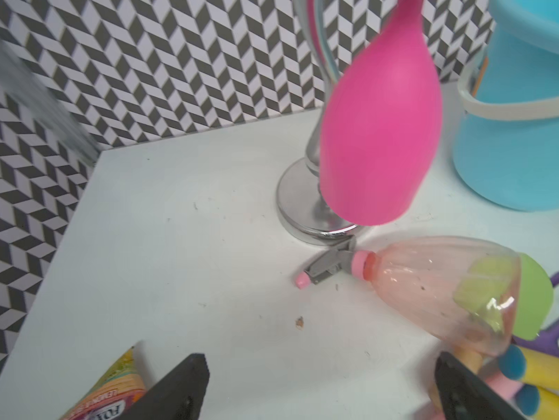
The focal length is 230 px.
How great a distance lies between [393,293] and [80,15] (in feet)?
1.80

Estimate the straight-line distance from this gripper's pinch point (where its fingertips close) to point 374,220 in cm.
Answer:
11.6

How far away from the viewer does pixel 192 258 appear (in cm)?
32.2

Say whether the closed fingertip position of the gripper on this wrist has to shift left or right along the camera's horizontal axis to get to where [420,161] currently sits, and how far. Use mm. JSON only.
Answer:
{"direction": "right", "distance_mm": 74}

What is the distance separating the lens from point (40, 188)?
403 mm

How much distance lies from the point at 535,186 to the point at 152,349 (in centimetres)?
45.5

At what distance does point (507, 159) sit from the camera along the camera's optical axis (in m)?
0.24

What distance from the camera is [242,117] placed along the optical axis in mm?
511

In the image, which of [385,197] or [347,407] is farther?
[347,407]

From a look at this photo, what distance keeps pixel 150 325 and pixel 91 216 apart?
9.23 inches

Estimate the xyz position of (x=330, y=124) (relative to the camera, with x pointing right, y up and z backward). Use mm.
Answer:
(33, 49, -145)

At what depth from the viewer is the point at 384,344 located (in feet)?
0.73

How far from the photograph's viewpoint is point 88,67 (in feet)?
1.41

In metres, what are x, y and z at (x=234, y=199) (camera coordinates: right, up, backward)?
(-0.066, 0.014, -0.370)

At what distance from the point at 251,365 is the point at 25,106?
49.5 centimetres

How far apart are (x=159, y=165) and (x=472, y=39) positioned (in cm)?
64.1

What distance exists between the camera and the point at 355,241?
28.6 cm

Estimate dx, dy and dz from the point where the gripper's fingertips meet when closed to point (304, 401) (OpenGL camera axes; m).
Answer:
(0.014, -0.112, -0.117)

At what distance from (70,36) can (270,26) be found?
304mm

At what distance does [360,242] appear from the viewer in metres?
0.29

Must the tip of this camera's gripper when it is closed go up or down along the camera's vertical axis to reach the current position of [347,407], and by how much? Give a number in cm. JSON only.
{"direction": "down", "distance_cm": 11.3}

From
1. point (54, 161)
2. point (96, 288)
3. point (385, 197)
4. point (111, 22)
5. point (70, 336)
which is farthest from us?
point (54, 161)

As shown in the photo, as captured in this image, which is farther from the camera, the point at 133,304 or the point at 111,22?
the point at 111,22

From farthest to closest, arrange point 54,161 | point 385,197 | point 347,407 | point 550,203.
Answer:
point 54,161 → point 550,203 → point 347,407 → point 385,197

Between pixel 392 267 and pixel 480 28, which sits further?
pixel 480 28

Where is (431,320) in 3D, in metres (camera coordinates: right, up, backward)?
(0.140, -0.095, -0.199)

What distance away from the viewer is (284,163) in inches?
15.71
